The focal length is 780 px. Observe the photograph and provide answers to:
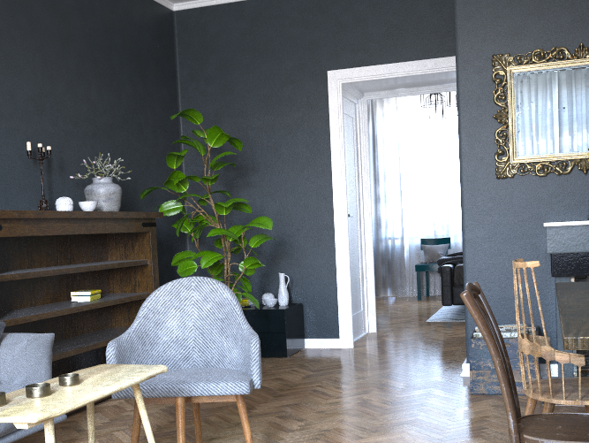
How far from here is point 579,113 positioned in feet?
15.9

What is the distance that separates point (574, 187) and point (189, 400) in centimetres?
285

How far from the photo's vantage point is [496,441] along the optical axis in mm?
3492

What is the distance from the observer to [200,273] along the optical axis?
6.88 m

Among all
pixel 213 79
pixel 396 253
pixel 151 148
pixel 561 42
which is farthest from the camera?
pixel 396 253

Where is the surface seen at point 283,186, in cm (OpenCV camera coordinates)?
(-9, -30, 664)

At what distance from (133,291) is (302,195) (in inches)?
69.5

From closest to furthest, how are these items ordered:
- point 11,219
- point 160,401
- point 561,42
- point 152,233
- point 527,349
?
point 527,349 < point 160,401 < point 11,219 < point 561,42 < point 152,233

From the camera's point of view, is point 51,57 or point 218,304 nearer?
point 218,304

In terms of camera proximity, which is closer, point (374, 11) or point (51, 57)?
point (51, 57)

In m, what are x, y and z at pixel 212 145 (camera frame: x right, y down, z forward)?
(-0.58, -0.54, 5.61)

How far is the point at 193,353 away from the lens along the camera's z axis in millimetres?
3478

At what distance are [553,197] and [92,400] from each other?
11.5 feet

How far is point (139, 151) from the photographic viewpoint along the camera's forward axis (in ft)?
20.3

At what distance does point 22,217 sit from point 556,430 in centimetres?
288

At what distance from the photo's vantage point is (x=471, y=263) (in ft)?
16.6

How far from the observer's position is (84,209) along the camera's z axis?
4825 mm

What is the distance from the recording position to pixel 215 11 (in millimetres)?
6821

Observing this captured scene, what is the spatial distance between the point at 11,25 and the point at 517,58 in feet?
10.1

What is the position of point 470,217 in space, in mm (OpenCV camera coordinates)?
(1128, -26, 5056)

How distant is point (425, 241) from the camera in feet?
35.2

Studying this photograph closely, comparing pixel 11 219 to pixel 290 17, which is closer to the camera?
pixel 11 219

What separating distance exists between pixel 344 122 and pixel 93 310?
281cm
